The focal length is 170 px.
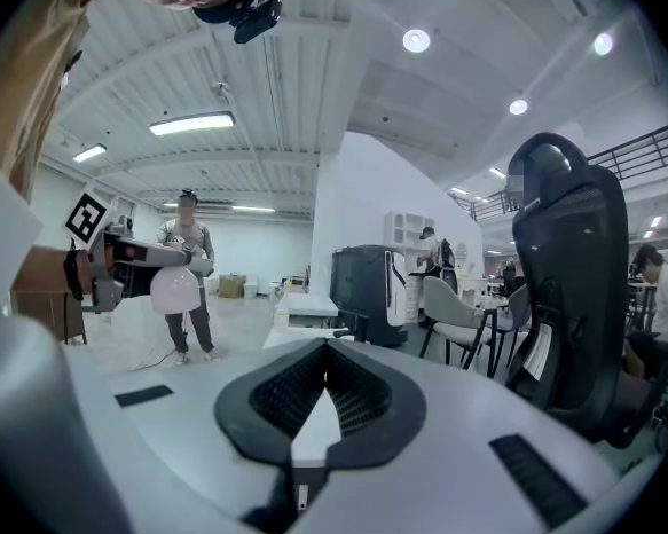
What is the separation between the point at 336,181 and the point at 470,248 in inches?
130.20

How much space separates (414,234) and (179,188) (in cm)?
581.2

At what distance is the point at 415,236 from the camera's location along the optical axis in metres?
2.90

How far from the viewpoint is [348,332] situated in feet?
1.94

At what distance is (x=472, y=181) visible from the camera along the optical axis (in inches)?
190.82

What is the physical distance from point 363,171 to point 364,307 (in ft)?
8.07

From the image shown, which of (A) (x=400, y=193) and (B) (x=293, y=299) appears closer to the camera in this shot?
(B) (x=293, y=299)

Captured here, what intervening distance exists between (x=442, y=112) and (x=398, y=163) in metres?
2.90

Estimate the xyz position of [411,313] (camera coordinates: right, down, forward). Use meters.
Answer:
(1.255, 0.757, 2.634)

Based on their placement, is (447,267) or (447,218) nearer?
(447,267)

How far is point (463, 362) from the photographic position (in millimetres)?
1282

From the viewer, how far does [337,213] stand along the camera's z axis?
215.2 cm

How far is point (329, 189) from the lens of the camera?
2124 mm

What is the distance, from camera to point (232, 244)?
4.58m

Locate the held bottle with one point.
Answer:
(173,290)

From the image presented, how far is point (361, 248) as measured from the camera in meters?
1.65

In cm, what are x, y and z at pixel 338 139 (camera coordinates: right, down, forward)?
(6.5, -153.9, 177.9)

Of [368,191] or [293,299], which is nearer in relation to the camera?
[293,299]
